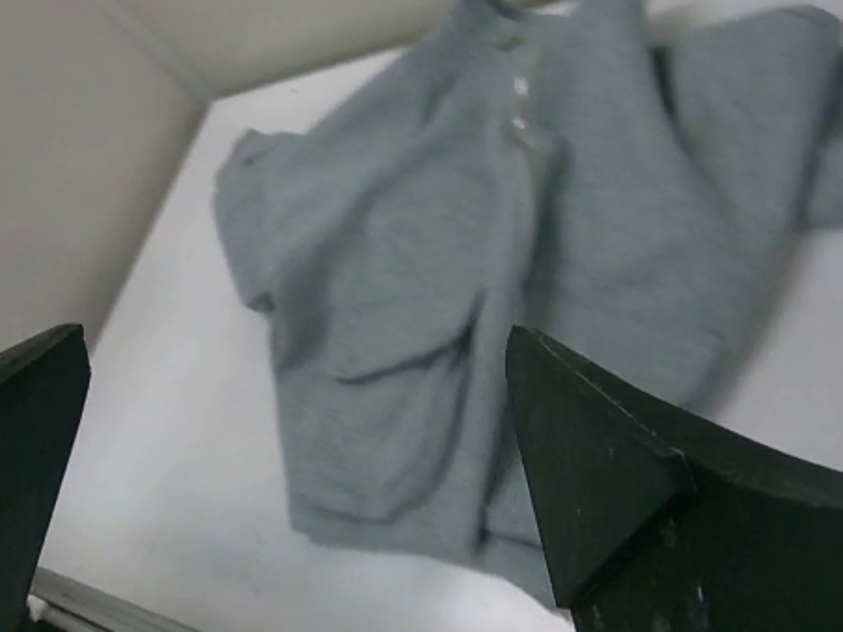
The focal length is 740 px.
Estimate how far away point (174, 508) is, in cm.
71.5
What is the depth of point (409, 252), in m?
0.669
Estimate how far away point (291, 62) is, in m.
1.078
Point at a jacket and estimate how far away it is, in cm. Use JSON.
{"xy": [511, 274], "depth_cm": 56.8}
